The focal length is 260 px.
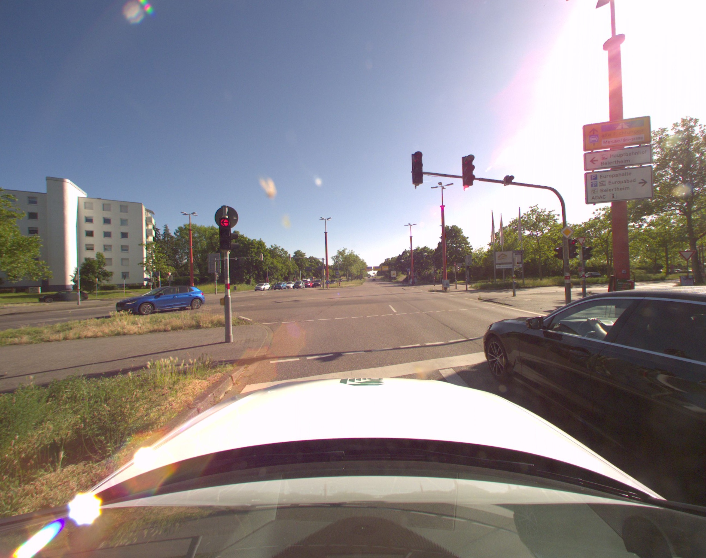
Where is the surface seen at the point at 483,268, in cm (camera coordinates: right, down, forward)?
(3188, -229, 6688)

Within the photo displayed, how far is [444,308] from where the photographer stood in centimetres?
1339

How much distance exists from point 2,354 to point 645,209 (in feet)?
124

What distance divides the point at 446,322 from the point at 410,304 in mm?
6416

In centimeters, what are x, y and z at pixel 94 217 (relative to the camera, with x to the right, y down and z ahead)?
(-5313, -1203, 5324)

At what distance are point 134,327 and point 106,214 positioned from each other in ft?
213

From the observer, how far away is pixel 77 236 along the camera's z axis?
51547mm

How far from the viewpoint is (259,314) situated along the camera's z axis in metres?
12.6

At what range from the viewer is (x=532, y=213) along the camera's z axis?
119 feet

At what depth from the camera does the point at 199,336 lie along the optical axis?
25.1 ft

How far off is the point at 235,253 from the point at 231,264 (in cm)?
331

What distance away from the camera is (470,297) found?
19.4 m

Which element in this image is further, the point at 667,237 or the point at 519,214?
the point at 519,214

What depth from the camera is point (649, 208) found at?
889 inches

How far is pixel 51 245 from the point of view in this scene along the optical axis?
47188 mm

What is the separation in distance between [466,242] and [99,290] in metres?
76.4

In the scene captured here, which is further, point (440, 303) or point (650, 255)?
point (650, 255)

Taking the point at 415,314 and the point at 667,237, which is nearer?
the point at 415,314

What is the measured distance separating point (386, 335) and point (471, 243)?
6502cm

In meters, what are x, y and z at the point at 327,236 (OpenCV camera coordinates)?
(-5.60, -7.37, 48.43)

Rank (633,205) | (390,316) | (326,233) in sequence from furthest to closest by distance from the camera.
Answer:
(326,233) → (633,205) → (390,316)

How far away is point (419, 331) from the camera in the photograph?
306 inches

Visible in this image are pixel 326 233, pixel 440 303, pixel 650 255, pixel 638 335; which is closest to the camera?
pixel 638 335
